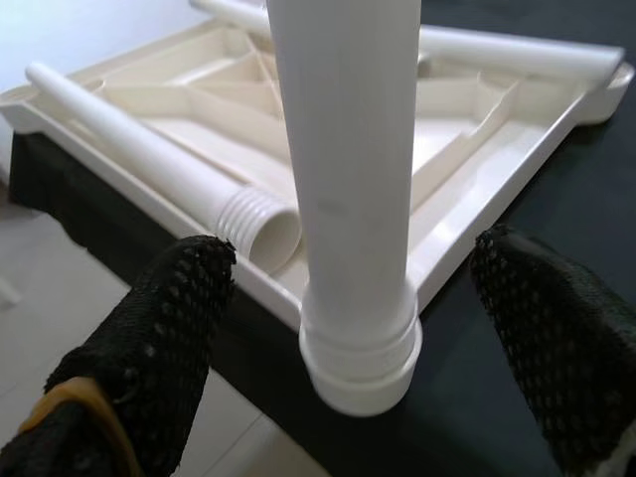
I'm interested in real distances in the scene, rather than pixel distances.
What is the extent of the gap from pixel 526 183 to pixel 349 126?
0.716 feet

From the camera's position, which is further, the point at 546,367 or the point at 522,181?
the point at 522,181

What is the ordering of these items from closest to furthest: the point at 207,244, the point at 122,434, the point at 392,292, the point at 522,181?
the point at 122,434, the point at 207,244, the point at 392,292, the point at 522,181

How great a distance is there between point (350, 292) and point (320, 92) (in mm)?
70

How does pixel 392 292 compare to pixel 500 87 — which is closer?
pixel 392 292

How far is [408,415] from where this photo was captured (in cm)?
17.8

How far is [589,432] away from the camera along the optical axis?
6.1 centimetres

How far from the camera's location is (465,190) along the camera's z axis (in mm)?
266

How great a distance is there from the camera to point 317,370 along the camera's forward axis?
0.169m

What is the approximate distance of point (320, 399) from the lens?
7.46 inches

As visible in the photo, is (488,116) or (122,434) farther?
(488,116)

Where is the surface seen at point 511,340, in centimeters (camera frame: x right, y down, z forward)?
(3.9, 2.1, 8.1)

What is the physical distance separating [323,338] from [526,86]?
0.287 metres

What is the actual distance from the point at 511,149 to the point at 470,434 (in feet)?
0.676

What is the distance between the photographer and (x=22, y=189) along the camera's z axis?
1.559 ft

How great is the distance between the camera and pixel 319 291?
0.478ft

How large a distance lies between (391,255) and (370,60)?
0.203 ft

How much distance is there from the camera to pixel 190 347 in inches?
2.89

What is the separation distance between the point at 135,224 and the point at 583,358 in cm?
29.1

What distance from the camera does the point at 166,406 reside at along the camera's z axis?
0.208 feet

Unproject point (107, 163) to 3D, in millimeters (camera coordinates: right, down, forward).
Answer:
(-156, -54, 303)

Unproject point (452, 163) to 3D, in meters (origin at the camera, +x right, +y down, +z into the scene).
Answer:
(0.097, -0.051, 0.289)

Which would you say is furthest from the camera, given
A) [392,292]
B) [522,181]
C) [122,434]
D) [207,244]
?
[522,181]
